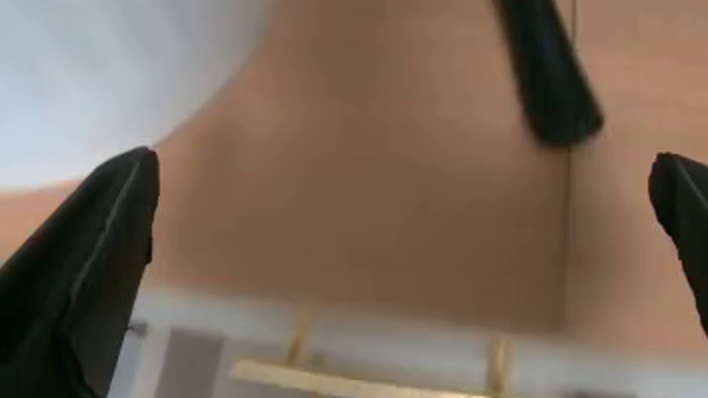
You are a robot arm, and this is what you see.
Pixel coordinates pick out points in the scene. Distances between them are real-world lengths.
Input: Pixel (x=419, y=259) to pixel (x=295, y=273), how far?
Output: about 3.7 cm
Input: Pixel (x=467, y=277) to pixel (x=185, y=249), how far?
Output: about 8.4 cm
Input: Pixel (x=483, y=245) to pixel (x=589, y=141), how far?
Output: about 4.7 cm
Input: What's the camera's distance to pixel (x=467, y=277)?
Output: about 19.0 cm
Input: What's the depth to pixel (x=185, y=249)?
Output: about 19.8 cm
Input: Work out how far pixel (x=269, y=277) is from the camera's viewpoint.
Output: about 19.4 cm
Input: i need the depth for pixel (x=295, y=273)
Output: about 19.4 cm
